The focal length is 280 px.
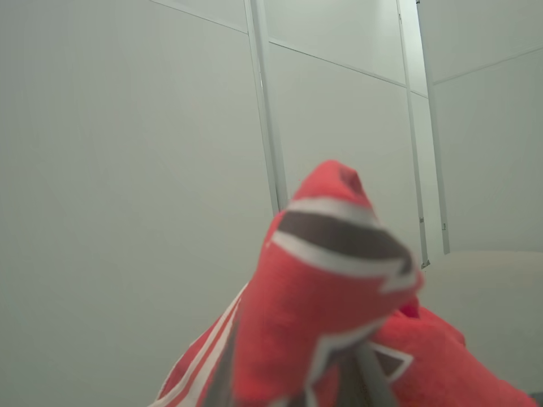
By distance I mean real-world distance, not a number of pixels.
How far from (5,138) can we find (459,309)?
955 mm

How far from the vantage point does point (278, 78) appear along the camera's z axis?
778mm

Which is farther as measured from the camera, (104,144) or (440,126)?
(440,126)

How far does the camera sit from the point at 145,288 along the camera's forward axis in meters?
0.606

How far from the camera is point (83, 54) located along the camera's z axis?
0.527 m

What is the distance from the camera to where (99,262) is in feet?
1.809

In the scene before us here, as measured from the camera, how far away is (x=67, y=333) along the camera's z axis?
1.695 feet

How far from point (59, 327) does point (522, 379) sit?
0.766 m

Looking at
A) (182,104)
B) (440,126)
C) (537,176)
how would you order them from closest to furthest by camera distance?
(182,104), (537,176), (440,126)

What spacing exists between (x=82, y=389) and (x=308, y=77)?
924 millimetres

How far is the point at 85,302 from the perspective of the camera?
537mm

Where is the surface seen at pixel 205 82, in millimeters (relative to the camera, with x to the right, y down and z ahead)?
(-161, -293, 680)

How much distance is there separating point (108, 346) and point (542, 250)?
134.7cm

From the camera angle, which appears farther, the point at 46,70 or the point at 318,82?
the point at 318,82

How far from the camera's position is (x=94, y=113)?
0.543m

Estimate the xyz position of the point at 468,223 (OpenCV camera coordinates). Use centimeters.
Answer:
(80.8, 8.3, 106.1)

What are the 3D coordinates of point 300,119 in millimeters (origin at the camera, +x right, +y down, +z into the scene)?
(88, -254, 831)

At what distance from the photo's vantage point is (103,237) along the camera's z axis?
0.557 meters

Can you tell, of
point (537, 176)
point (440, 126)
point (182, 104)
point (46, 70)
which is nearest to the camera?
point (46, 70)

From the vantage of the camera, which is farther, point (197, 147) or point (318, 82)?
point (318, 82)

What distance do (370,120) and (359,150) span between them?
0.140m

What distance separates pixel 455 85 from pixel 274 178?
0.838 meters

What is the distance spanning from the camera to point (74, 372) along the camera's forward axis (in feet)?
1.713
